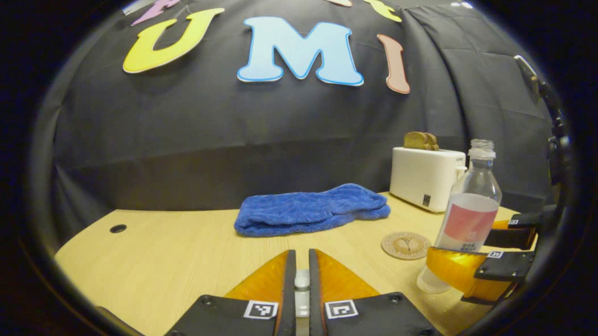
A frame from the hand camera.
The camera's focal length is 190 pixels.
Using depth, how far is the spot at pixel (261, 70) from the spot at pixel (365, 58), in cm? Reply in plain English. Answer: The 3D distance between the spot at pixel (261, 70) and the spot at pixel (365, 58) comes to 37.8 centimeters.
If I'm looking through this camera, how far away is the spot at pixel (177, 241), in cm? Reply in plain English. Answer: From the lens, the spot at pixel (177, 241) is about 28.2 centimeters away.
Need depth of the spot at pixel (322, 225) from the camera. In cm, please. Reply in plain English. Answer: The camera is separated from the spot at pixel (322, 225) by 36.4 centimeters.
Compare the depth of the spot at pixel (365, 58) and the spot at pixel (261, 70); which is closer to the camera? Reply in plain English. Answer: Comparing how far the spot at pixel (365, 58) and the spot at pixel (261, 70) are from the camera, the nearer is the spot at pixel (261, 70).
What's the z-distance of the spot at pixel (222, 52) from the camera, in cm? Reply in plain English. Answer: The range from the camera to the spot at pixel (222, 52) is 40.2 centimeters.
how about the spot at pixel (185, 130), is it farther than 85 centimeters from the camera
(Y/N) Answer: N
